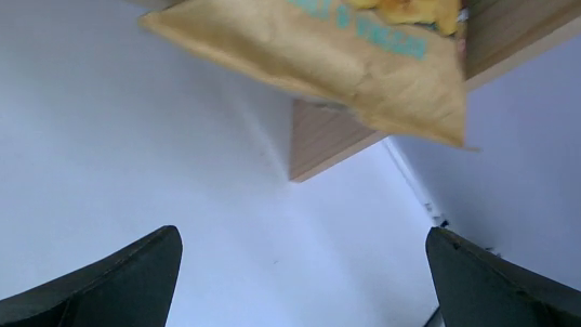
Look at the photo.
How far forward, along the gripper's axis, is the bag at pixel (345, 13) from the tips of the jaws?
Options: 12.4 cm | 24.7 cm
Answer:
12.4 cm
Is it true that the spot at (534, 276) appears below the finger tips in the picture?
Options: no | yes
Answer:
yes
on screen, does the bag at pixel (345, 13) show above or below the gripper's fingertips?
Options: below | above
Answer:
above
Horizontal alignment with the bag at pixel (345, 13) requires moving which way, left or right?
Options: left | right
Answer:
right
